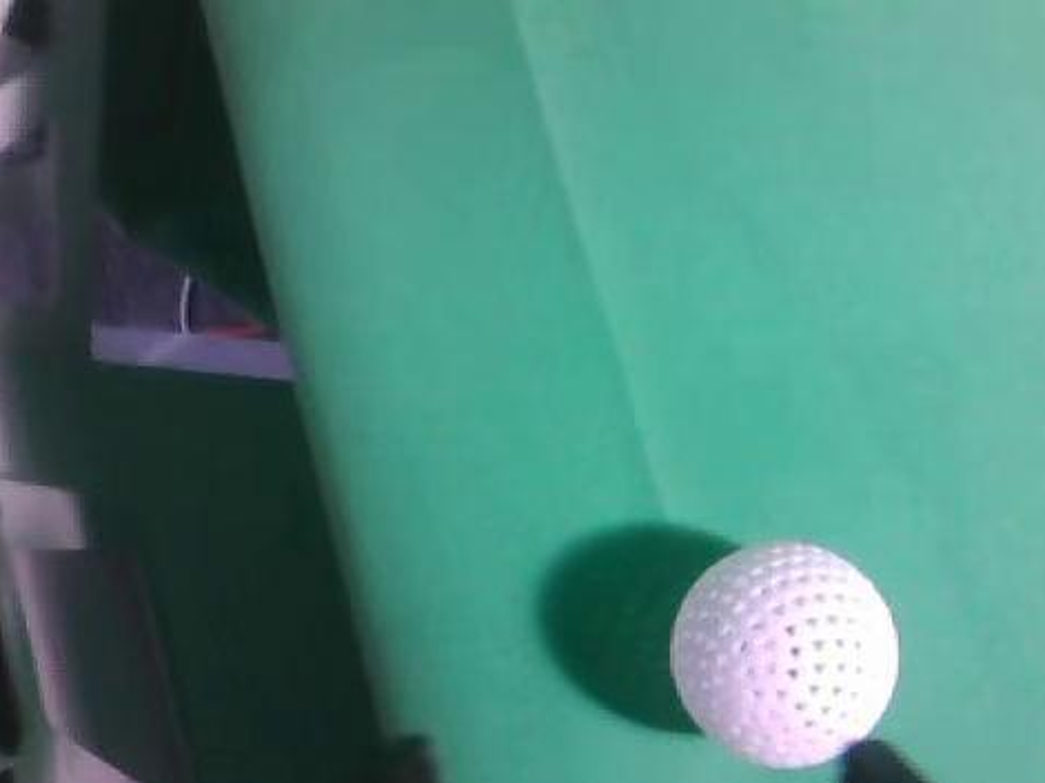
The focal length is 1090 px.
What width must the gripper clear to close on the ball? Tell me briefly. Maybe 4.0 centimeters.
Guess how far the ball is from the lens. Tell me briefly. Estimated at 18.5 centimeters.
